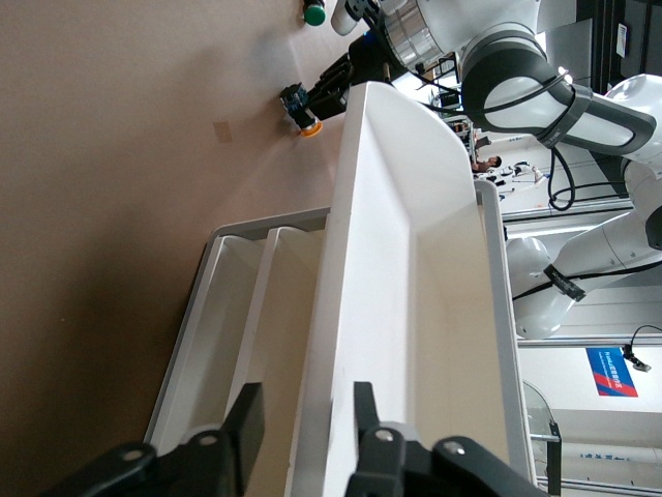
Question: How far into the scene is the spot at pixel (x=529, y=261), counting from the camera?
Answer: That's 0.842 m.

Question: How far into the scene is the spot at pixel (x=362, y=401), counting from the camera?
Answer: That's 0.142 m.

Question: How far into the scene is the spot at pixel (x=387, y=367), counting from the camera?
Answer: That's 0.254 m.

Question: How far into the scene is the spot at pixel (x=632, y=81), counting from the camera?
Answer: That's 0.492 m.

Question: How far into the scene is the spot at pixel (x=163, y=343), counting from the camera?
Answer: That's 0.360 m.

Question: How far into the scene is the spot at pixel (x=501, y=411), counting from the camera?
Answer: That's 0.261 m.

